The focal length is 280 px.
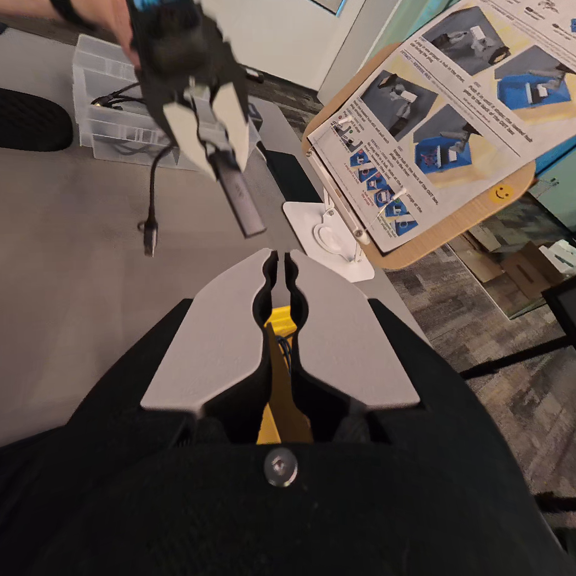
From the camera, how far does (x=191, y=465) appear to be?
0.172 feet

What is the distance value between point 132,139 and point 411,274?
6.672 feet

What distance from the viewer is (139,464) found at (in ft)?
0.173

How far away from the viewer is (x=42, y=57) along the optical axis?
0.526 metres

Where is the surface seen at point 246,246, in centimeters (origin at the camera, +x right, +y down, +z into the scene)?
(-7.6, -8.0, 51.5)

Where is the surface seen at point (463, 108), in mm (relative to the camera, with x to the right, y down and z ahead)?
(243, -252, 381)

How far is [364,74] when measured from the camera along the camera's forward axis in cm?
47.3

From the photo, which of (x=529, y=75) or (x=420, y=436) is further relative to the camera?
(x=529, y=75)

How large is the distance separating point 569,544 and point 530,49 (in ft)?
6.335

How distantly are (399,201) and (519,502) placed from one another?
0.431 meters

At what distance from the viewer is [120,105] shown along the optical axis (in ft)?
1.815

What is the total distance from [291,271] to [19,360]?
0.337 meters

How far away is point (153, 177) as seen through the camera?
1.531ft

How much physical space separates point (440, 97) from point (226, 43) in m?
0.328

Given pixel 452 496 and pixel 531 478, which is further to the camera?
pixel 531 478

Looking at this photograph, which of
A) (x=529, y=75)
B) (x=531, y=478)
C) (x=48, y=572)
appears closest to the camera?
(x=48, y=572)

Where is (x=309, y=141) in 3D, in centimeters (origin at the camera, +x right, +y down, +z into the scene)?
(4.1, -28.4, 52.7)

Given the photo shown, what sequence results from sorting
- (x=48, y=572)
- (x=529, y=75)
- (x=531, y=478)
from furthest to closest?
(x=531, y=478)
(x=529, y=75)
(x=48, y=572)

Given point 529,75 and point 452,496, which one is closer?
point 452,496

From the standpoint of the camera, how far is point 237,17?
2.373m

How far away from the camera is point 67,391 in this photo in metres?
0.299

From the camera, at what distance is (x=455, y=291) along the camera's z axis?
7.473ft

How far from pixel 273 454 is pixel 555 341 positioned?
982 mm
